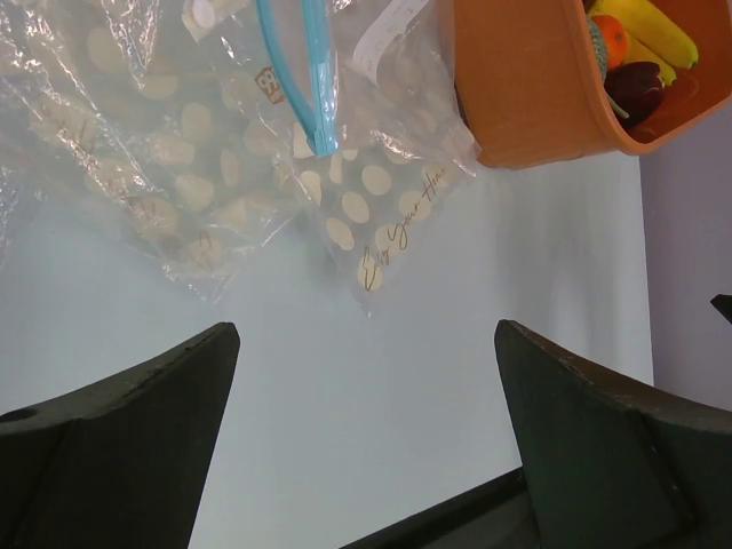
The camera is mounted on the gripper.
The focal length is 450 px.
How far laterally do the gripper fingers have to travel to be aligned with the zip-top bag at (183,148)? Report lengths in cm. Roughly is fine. 12 to the left
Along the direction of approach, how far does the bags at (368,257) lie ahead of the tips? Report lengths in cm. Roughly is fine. 18
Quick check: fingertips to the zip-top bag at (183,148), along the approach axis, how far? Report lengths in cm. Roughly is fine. 18
